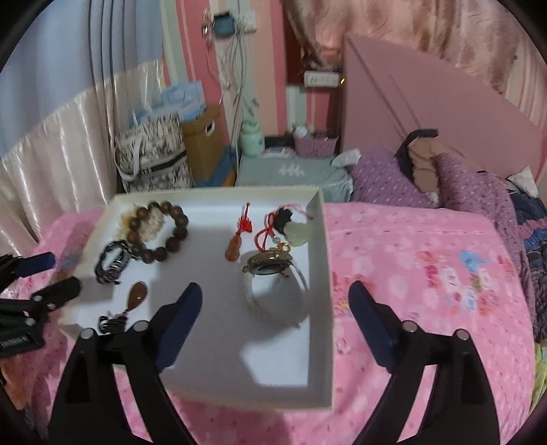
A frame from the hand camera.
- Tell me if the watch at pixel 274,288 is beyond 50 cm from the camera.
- no
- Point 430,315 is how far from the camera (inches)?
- 6.4 in
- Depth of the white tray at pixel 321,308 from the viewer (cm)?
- 18.2 cm
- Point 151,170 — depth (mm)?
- 596 mm
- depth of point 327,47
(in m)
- 0.628 m
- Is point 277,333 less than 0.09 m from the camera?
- no
